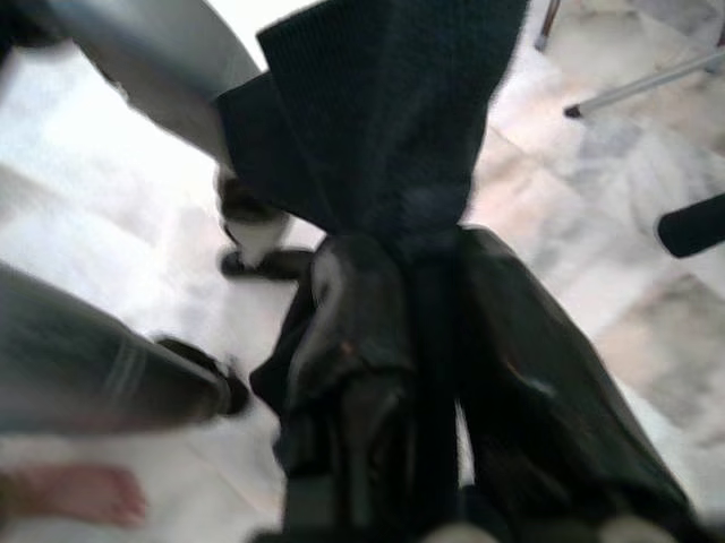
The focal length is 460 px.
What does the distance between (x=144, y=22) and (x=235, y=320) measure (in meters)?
0.639

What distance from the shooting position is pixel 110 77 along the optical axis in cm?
27.5

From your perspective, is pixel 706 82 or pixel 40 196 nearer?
pixel 40 196

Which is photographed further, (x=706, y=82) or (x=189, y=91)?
(x=706, y=82)

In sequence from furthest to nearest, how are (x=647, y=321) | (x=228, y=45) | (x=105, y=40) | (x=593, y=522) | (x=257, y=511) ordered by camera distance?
(x=647, y=321), (x=257, y=511), (x=228, y=45), (x=105, y=40), (x=593, y=522)

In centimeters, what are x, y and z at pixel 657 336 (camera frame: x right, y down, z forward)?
(60.3, 14.5, 93.4)

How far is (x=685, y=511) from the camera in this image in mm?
66

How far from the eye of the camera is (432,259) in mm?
79

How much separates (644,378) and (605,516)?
1008 millimetres

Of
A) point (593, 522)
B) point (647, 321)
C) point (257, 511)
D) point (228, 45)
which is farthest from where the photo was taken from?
point (647, 321)

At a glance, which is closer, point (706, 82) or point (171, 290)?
point (171, 290)

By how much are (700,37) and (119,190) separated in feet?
4.727

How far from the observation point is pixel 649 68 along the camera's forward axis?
1.121 meters

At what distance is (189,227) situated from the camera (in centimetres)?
88.6

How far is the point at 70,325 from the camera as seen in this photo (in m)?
0.233

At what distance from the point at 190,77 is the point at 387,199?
25.7cm

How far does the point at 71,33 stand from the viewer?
243 mm

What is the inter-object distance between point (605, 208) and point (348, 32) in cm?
105.7

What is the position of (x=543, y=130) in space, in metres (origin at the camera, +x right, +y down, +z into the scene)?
(0.407, -0.307, 1.034)

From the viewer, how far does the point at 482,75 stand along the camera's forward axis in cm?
7.4

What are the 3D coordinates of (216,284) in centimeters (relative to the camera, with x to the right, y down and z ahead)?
(-27.3, 3.5, 85.2)

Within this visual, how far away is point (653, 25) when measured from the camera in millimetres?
1169

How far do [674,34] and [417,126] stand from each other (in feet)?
4.777
